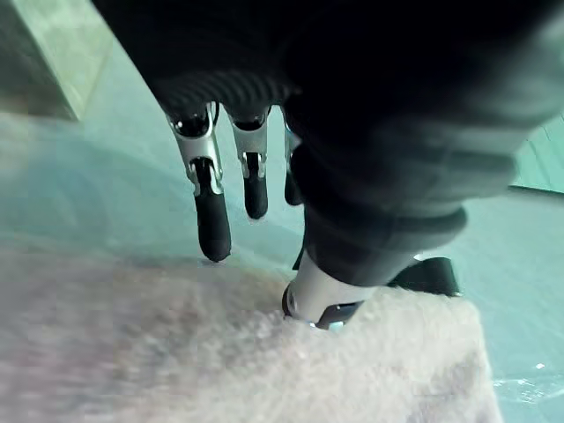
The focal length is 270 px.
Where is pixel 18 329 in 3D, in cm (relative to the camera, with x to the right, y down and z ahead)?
(-11.7, 4.7, 11.4)

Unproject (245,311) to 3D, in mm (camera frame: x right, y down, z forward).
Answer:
(-21, 43, 127)

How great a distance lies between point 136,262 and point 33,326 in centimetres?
4.7

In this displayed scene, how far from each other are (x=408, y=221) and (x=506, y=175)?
25mm

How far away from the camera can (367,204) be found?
0.221ft

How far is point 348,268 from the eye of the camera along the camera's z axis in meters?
0.079

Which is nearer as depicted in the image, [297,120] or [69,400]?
[297,120]

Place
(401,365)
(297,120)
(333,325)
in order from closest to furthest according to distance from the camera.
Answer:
(297,120), (333,325), (401,365)

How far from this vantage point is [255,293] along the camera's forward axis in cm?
13.1

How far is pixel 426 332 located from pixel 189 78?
15.6 centimetres

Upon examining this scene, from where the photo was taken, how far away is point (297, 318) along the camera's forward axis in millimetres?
109

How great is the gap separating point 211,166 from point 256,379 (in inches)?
3.91

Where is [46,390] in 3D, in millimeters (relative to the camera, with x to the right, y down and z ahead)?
(-102, 71, 111)

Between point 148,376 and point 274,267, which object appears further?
point 274,267

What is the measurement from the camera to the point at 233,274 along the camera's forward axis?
5.24 inches

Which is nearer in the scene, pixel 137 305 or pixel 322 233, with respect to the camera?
pixel 322 233

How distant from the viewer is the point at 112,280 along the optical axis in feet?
0.404

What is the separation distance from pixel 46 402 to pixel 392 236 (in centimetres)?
15.3

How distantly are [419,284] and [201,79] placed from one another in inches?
6.26

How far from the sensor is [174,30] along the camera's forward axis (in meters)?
0.061

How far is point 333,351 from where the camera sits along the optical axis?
0.128m

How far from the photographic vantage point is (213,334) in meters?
0.123

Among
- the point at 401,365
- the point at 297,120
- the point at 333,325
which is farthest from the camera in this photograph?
the point at 401,365
